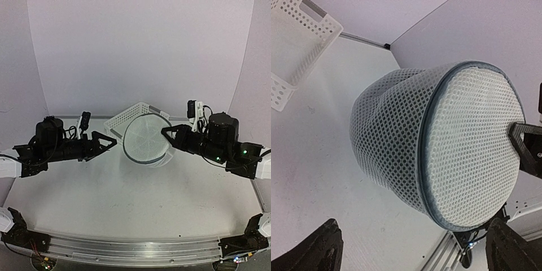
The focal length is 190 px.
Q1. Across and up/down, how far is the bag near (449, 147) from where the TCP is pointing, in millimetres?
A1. 27 to the right, then 13 up

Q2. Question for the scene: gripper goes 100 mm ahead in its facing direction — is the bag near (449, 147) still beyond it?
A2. No.

